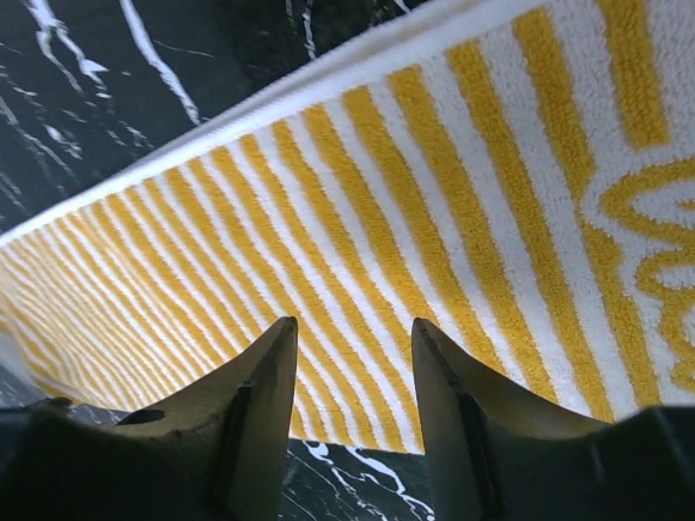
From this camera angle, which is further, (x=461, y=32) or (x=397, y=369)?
(x=397, y=369)

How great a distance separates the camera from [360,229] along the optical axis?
165 mm

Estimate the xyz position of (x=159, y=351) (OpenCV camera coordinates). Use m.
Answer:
(-0.126, 0.061, 0.316)

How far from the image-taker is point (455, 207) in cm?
14.2

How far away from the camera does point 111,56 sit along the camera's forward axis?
6.99 inches

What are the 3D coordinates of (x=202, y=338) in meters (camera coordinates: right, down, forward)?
(-0.084, 0.045, 0.273)

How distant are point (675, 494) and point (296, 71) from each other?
142 millimetres

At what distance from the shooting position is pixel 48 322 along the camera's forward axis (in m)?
0.39

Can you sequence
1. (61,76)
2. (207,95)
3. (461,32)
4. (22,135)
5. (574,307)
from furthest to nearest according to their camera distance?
1. (22,135)
2. (61,76)
3. (207,95)
4. (574,307)
5. (461,32)

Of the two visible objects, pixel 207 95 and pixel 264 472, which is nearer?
pixel 264 472

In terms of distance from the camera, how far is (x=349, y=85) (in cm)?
13.4

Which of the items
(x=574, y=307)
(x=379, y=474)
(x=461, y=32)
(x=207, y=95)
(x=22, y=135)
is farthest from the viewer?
(x=379, y=474)

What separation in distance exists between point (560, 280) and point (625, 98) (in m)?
0.06

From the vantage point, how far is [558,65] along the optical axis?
0.11m

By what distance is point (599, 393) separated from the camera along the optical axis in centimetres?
15.9

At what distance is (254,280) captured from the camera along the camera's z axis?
8.44 inches

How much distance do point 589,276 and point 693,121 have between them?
0.05 meters

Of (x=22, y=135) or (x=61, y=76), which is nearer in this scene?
(x=61, y=76)

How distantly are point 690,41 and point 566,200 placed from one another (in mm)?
44

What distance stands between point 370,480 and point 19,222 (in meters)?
0.28

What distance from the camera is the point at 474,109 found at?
121 millimetres

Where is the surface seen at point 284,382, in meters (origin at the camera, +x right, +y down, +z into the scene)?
(-0.016, 0.032, 0.121)
